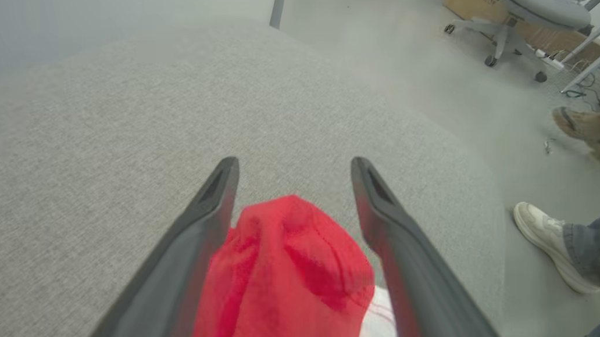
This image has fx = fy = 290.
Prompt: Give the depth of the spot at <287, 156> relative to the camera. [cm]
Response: 25.6 centimeters from the camera.

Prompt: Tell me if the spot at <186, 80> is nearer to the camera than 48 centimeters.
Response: Yep.

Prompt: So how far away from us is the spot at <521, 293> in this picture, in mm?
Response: The camera is 719 millimeters from the spot at <521, 293>.

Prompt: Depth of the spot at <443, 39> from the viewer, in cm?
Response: I'd say 182.6 centimeters.

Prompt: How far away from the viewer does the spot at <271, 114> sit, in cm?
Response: I'd estimate 28.7 centimeters.

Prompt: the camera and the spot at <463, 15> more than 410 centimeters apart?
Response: Nope.

